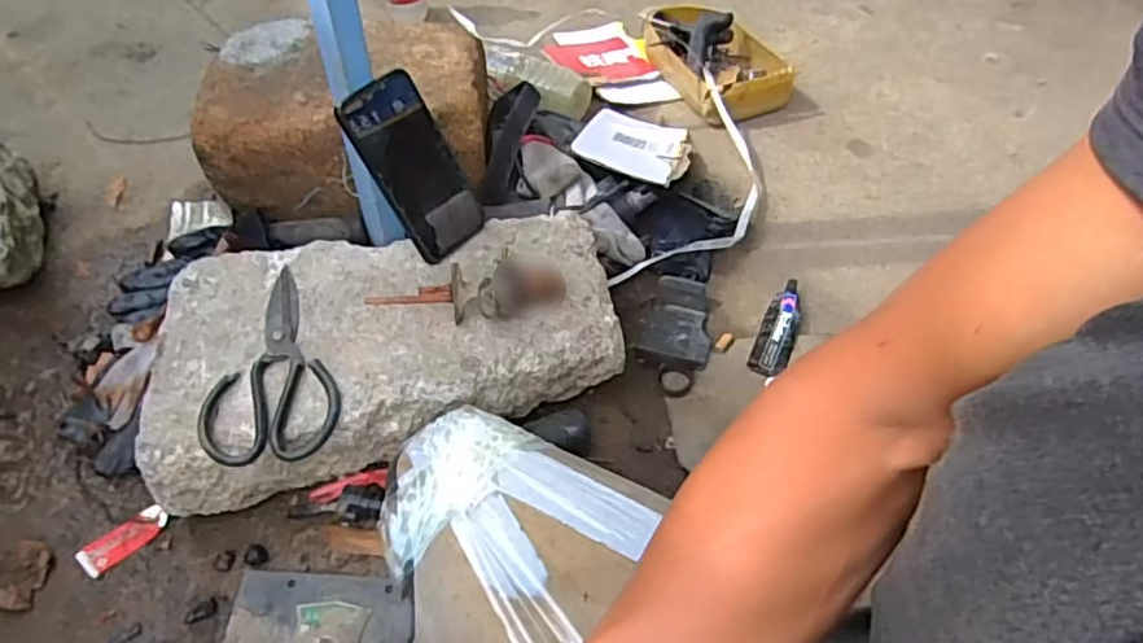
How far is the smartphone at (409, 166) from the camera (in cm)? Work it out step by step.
Edges: (364, 85), (461, 245)
True span parallel to the image plane ≈ 17.4 cm
Span in pixels = √((461 − 364)² + (245 − 85)²) = 187 px
Focal length ≈ 730 px
Distance = focal length × true span / span in pixels = 730 × 17.4 / 187 = 67.9 cm
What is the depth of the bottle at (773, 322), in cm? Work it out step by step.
Edges: (797, 281), (762, 375)
True span parallel to the image plane ≈ 10.6 cm
Span in pixels = √((797 − 762)² + (375 − 281)²) = 100 px
Distance = focal length × true span / span in pixels = 730 × 10.6 / 100 = 77.4 cm
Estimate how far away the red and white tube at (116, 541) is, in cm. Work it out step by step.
Edges: (81, 568), (165, 512)
True span parallel to the image plane ≈ 8.8 cm
Span in pixels = √((165 − 81)² + (568 − 512)²) = 101 px
Distance = focal length × true span / span in pixels = 730 × 8.8 / 101 = 63.6 cm
